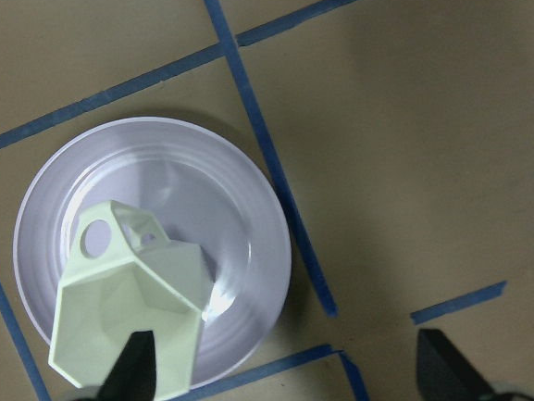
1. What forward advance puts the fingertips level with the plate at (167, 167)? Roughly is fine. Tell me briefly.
0.17 metres or so.
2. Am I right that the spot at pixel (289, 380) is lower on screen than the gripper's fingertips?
Yes.
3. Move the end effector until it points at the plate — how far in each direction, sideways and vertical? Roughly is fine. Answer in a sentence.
Slide 0.08 metres left and 0.05 metres up.
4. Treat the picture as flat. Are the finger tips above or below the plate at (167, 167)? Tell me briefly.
The finger tips appear below the plate at (167, 167) in the picture.
